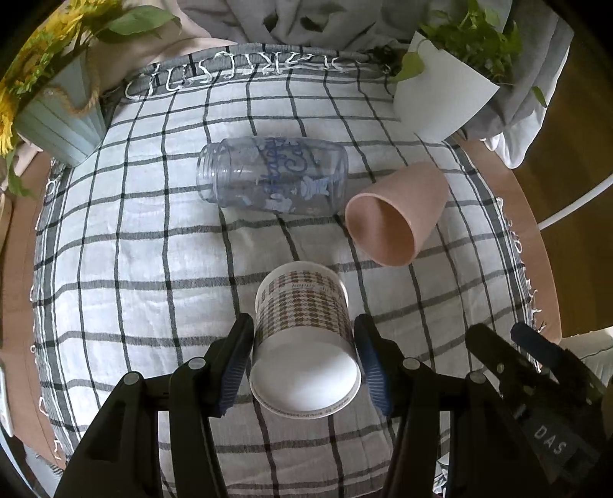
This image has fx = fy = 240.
Q: What is the direct line distance between point <109, 288> and the houndstooth-patterned paper cup at pixel <303, 345>? Use cm.
A: About 21.1 cm
Q: Work out how far the houndstooth-patterned paper cup at pixel <303, 345> is from the camera's viewpoint. Use cm.
A: About 9.3 cm
Q: How far into the scene is point <494, 269>, counting from the camera? Use cm.
A: About 24.4 cm
Q: How far is point <179, 306> from where the picture was taken? Use cm.
A: About 18.5 cm
Q: distance camera point <404, 159>
Use cm.
A: About 27.2 cm
